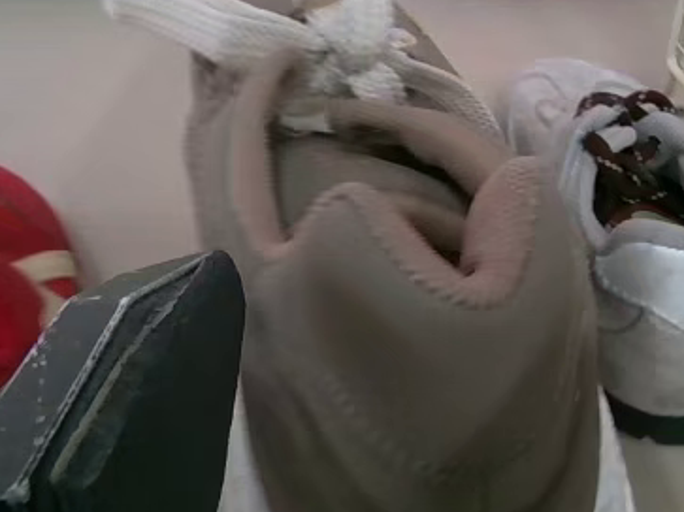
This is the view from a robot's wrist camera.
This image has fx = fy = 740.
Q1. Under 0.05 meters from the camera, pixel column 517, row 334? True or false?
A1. false

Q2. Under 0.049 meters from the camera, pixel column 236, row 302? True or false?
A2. false

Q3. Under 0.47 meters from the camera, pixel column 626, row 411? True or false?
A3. true

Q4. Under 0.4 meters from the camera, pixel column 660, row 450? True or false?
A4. true

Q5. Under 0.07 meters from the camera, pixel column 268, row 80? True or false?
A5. false

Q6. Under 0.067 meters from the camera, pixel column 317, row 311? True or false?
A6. false

